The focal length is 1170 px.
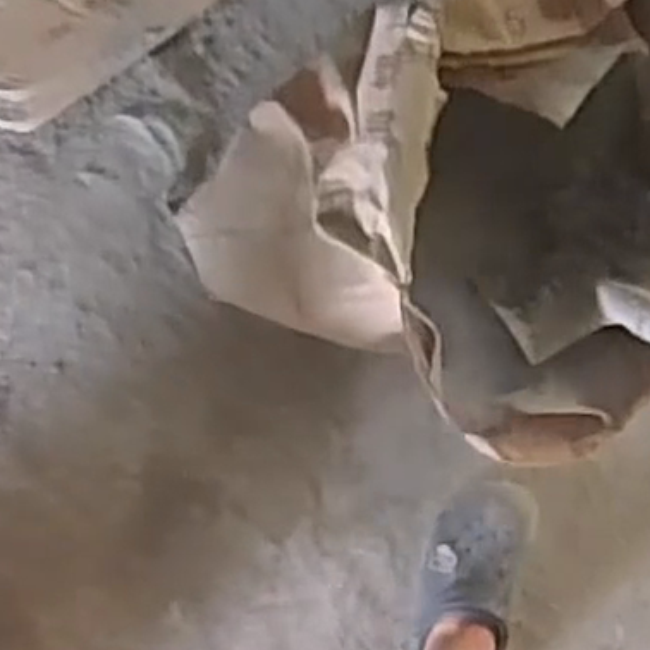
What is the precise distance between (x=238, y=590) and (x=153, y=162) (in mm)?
488

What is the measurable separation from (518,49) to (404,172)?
14.4cm

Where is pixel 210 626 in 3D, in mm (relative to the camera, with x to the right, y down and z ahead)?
(-131, 345, 1310)

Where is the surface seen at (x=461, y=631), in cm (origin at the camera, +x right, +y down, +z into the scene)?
(14.0, 31.5, 118.9)

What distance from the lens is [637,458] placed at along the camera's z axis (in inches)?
49.59

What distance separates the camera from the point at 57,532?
1311 millimetres

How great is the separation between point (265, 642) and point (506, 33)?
2.312 ft

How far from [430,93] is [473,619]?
543 mm

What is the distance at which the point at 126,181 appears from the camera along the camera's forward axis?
131.0 centimetres

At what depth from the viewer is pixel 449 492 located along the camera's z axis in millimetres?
1275

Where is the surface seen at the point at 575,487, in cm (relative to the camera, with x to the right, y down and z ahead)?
(26.4, 17.4, 125.0)

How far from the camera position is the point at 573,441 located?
3.523 feet

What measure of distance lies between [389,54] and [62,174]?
0.48 m

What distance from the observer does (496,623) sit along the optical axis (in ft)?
4.02

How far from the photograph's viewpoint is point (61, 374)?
1321 millimetres

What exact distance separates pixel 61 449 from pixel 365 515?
0.35m

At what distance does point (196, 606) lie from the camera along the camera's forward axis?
1.31m

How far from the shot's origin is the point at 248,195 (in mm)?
1203
